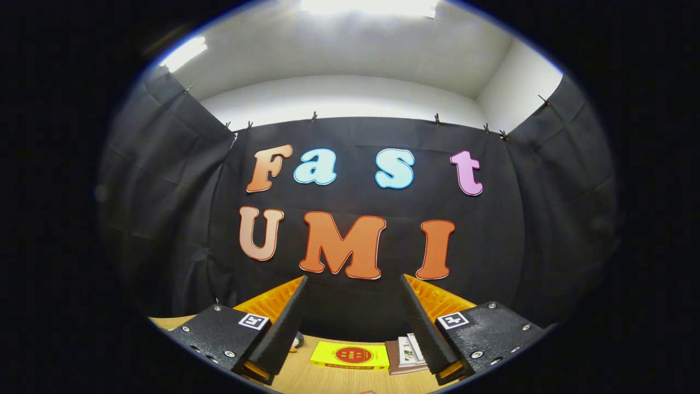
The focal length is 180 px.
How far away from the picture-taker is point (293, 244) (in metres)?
0.898

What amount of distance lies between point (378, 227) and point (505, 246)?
30.08 inches

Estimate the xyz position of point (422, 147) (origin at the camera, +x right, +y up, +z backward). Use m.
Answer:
(0.390, 0.379, -0.951)

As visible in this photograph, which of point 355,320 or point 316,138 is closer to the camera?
point 355,320

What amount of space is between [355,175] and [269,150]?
0.702 meters

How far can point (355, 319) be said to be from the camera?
0.721m

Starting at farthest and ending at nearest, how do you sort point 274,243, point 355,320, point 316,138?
point 316,138
point 274,243
point 355,320

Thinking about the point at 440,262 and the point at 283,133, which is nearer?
the point at 440,262

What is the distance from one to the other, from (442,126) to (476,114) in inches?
34.33

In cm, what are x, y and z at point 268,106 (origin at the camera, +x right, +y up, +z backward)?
(-95.4, 121.7, -151.7)

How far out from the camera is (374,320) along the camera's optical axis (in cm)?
70.4

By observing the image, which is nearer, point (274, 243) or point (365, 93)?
point (274, 243)

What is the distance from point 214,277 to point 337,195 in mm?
1128

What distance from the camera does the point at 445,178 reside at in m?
0.879

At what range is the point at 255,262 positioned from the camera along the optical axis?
918 mm

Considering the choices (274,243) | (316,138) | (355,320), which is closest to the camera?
(355,320)

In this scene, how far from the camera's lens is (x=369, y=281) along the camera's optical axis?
778 mm

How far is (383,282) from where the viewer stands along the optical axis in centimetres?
76.7

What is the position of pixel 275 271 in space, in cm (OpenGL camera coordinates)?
(-44.8, -43.6, -87.4)

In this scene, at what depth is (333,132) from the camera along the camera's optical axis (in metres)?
1.088

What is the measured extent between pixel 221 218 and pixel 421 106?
6.487 feet

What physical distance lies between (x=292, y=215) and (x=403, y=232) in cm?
60.1

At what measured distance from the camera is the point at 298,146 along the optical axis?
1.112 meters
